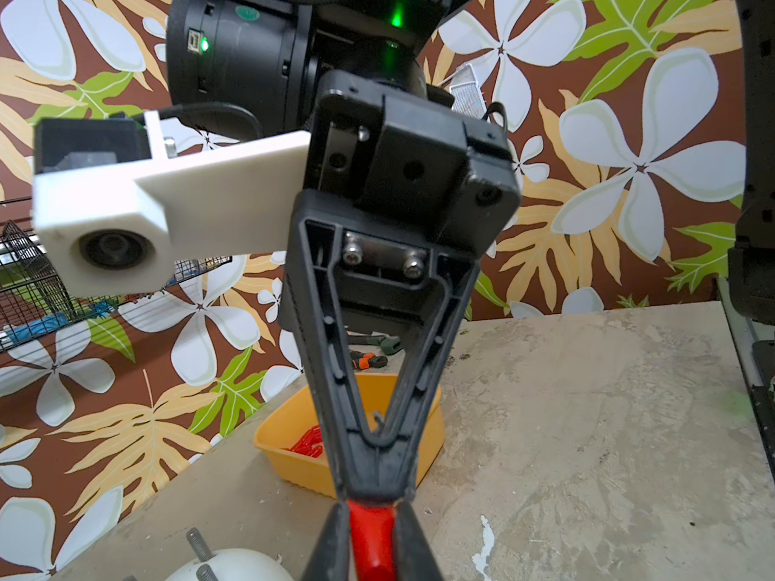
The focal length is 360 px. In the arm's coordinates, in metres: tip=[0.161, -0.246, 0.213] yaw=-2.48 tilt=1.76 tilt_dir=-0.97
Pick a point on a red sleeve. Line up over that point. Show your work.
Red sleeve: pixel (372, 553)
Where the gripper would land: (374, 523)
Error right in the image ≈ 0.001 m
Error up in the image ≈ -0.013 m
Image right, in the arm's axes = (cos(yaw), sin(yaw)) = (cos(-2.48), sin(-2.48)) = (-0.789, -0.614)
Image up, in the arm's axes = (-sin(yaw), cos(yaw)) = (0.614, -0.789)
Move = error right × image right + error up × image up = 0.001 × (-0.789, -0.614) + (-0.013) × (0.614, -0.789) = (-0.009, 0.010) m
Goal = tip + move = (0.161, -0.246) + (-0.009, 0.010) = (0.152, -0.236) m
Length of the move = √((-0.009)² + 0.010²) = 0.013 m
Already lined up (within 0.02 m)? 0.013 < 0.02, so yes
